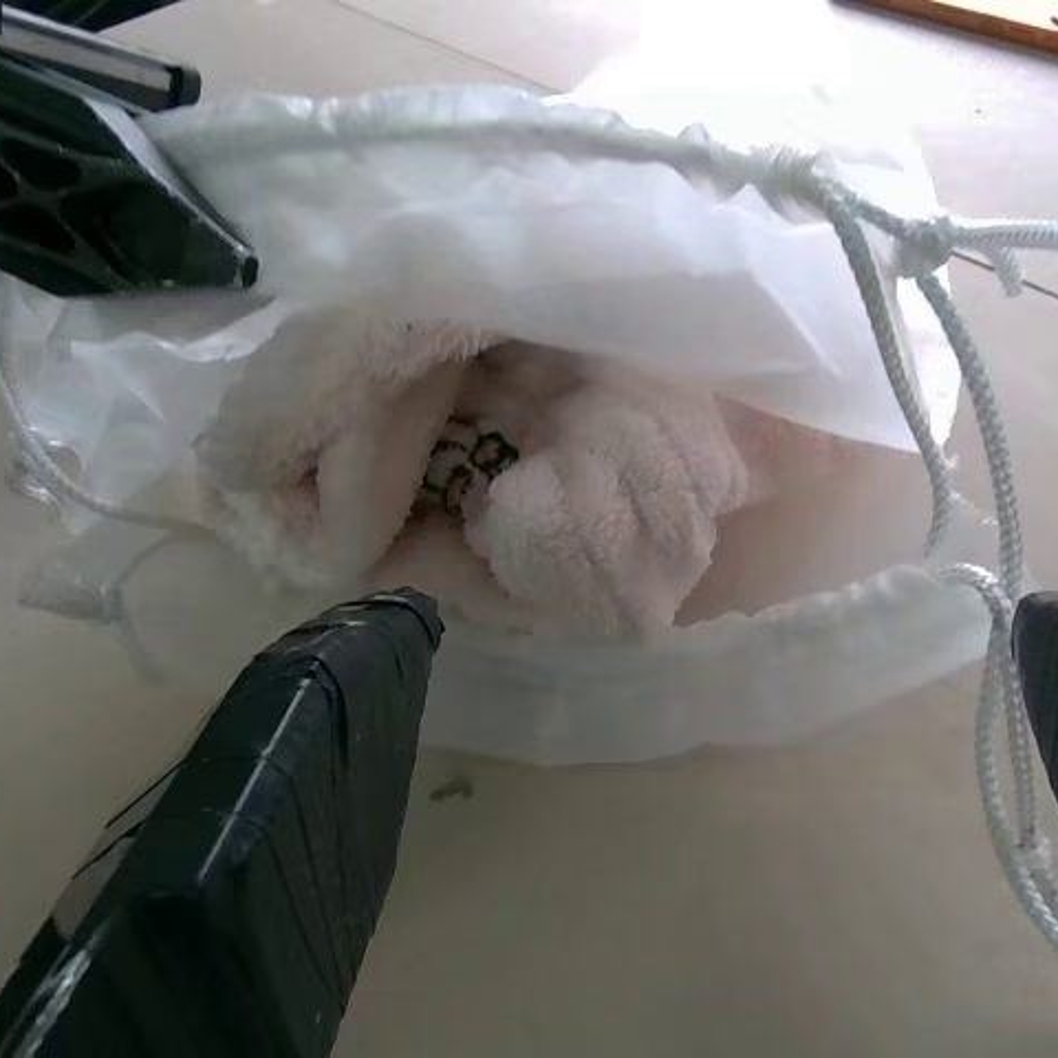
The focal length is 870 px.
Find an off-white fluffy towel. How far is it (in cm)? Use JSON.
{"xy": [591, 538], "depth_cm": 15.0}
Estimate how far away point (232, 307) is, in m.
0.128
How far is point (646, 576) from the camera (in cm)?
15.5
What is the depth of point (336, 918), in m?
0.069
